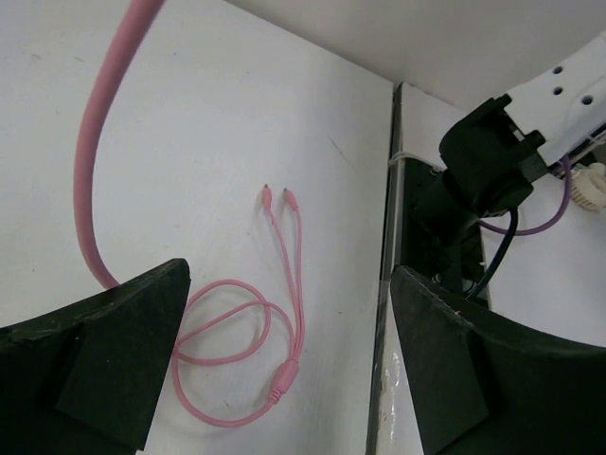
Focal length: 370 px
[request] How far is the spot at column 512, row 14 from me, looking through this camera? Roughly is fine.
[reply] 51 centimetres
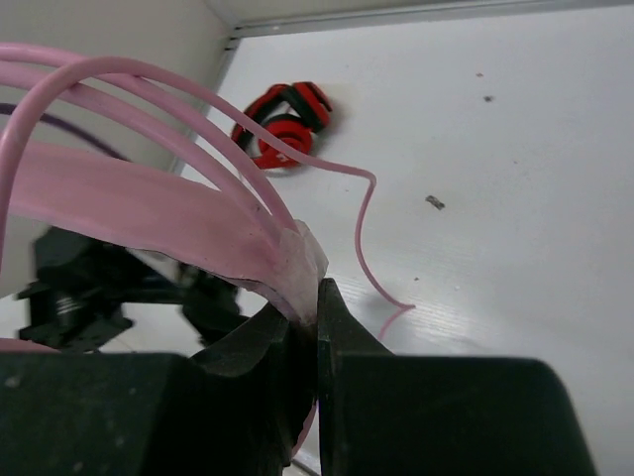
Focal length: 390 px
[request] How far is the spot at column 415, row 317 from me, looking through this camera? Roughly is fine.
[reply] 50 centimetres
